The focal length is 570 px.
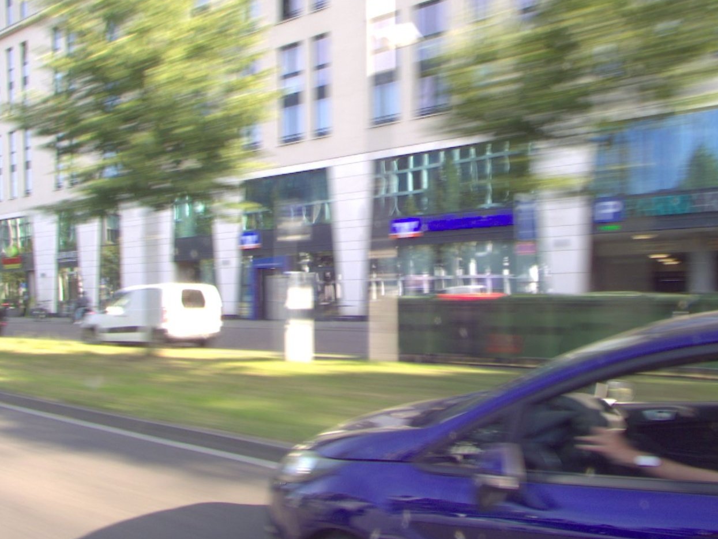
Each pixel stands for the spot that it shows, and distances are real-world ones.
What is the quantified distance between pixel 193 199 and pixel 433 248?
13779mm

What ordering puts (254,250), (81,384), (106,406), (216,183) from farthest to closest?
(254,250) > (216,183) > (81,384) > (106,406)

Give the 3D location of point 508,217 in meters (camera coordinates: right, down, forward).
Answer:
(5.78, -1.93, 21.69)

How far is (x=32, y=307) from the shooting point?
41159 mm

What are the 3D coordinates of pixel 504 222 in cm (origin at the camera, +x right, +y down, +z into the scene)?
(566, -173, 2178)

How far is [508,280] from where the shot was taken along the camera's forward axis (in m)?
21.7

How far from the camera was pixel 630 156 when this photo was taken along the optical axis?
24.6ft

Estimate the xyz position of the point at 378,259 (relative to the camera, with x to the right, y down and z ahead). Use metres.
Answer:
(0.36, -0.16, 10.32)

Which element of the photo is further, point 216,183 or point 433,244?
point 433,244

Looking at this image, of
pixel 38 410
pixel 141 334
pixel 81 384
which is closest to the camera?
pixel 38 410

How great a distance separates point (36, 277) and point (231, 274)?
20.4m

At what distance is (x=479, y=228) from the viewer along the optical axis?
2241cm

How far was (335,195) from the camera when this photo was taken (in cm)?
2622

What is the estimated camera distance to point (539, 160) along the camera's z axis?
759 cm

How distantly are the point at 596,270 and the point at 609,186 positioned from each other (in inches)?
735

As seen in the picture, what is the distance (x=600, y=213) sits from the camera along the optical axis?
1979 centimetres

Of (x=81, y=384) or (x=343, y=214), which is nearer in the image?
(x=81, y=384)

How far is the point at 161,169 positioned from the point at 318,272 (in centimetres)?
1407

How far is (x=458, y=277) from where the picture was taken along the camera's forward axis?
23.2 m

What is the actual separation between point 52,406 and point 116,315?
8.62m

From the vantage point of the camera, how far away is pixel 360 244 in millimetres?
25411

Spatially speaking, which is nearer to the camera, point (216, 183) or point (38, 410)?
point (38, 410)

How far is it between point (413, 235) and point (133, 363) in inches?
566
